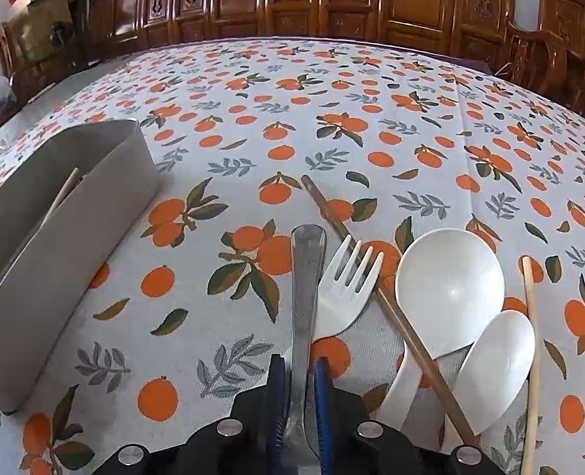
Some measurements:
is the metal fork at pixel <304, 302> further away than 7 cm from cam Yes
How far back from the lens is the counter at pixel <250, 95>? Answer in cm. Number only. 34.1
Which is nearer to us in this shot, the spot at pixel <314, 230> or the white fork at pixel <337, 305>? white fork at pixel <337, 305>
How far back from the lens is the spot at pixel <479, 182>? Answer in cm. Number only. 21.9
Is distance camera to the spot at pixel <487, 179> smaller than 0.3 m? Yes
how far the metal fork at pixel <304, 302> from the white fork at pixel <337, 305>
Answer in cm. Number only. 1.6
